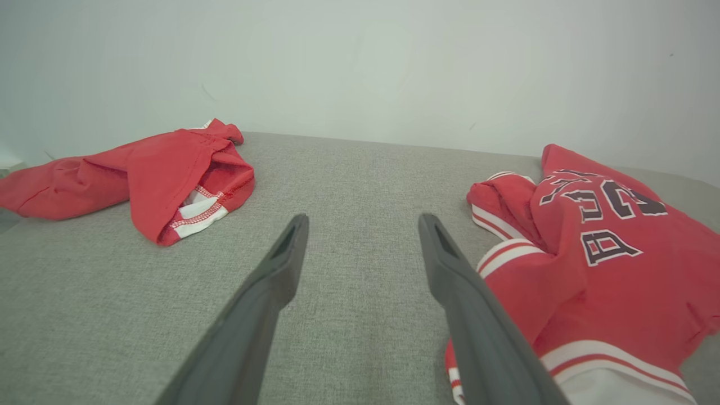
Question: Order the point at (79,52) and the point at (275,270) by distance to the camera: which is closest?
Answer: the point at (275,270)

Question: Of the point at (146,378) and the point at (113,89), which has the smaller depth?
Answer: the point at (146,378)

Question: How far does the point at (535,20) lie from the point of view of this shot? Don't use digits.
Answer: fifty centimetres

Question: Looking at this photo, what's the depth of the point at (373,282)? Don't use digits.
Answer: twenty-one centimetres

